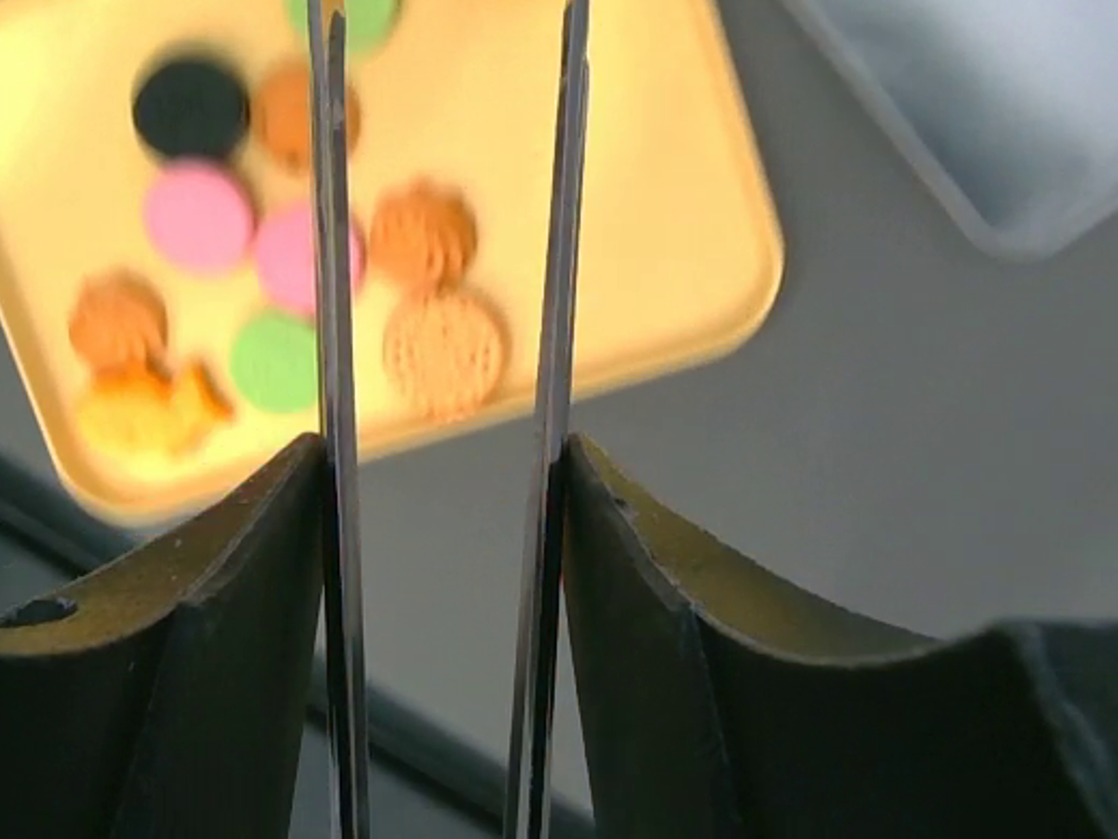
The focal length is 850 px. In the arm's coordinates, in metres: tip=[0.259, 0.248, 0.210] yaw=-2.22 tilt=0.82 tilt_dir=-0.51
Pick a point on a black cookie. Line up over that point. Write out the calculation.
Black cookie: pixel (190, 110)
Where the gripper would land: (516, 356)
Offset right in the picture: about -0.126 m
Offset up in the picture: about 0.094 m
Picture right, in the arm's axes = (cos(yaw), sin(yaw)) = (cos(-2.22), sin(-2.22)) = (-0.605, -0.797)
Picture up, in the arm's axes = (-sin(yaw), cos(yaw)) = (0.797, -0.605)
Move = offset right * picture right + offset up * picture up = -0.126 * (-0.605, -0.797) + 0.094 * (0.797, -0.605) = (0.151, 0.044) m
New position = tip + move = (0.259, 0.248) + (0.151, 0.044) = (0.410, 0.292) m
Length of the move = sqrt(0.151^2 + 0.044^2) = 0.157 m
Lined up already (within 0.02 m)? 0.157 >= 0.02, so no
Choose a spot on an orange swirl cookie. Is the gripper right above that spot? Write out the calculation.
Orange swirl cookie: pixel (443, 338)
Where the gripper would land: (516, 356)
Offset right in the picture: about -0.027 m
Offset up in the picture: about 0.007 m
Picture right, in the arm's axes = (cos(yaw), sin(yaw)) = (cos(-2.22), sin(-2.22)) = (-0.605, -0.797)
Picture up, in the arm's axes = (-sin(yaw), cos(yaw)) = (0.797, -0.605)
Move = offset right * picture right + offset up * picture up = -0.027 * (-0.605, -0.797) + 0.007 * (0.797, -0.605) = (0.022, 0.017) m
New position = tip + move = (0.259, 0.248) + (0.022, 0.017) = (0.281, 0.265) m
Length of the move = sqrt(0.022^2 + 0.017^2) = 0.028 m
Lined up (within 0.02 m)? 0.028 >= 0.02, so no
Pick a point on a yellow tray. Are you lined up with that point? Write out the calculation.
Yellow tray: pixel (26, 63)
Where the gripper would land: (516, 356)
Offset right in the picture: about -0.203 m
Offset up in the picture: about 0.117 m
Picture right, in the arm's axes = (cos(yaw), sin(yaw)) = (cos(-2.22), sin(-2.22)) = (-0.605, -0.797)
Picture up, in the arm's axes = (-sin(yaw), cos(yaw)) = (0.797, -0.605)
Move = offset right * picture right + offset up * picture up = -0.203 * (-0.605, -0.797) + 0.117 * (0.797, -0.605) = (0.216, 0.091) m
New position = tip + move = (0.259, 0.248) + (0.216, 0.091) = (0.475, 0.339) m
Length of the move = sqrt(0.216^2 + 0.091^2) = 0.234 m
Lined up (within 0.02 m)? 0.234 >= 0.02, so no
